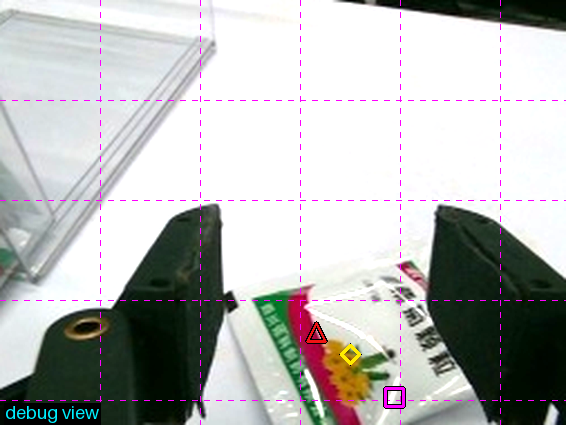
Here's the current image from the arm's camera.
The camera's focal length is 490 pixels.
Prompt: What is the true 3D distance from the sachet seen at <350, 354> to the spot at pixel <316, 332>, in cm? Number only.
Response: 1.3

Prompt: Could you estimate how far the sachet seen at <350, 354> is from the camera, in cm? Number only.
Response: 15.6

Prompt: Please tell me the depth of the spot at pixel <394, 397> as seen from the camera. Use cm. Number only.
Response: 15.0

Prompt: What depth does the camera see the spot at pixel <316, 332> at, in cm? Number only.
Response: 16.2

